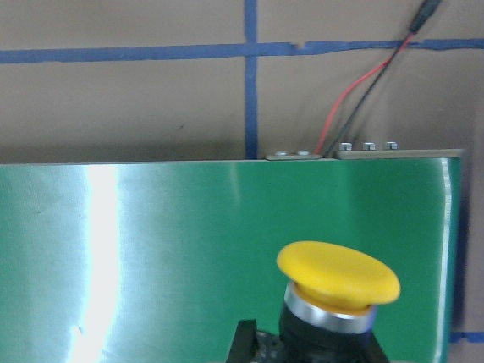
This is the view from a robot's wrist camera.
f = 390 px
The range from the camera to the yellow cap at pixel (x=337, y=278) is 13.2 cm.
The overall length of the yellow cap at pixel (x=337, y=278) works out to 4.4 cm.
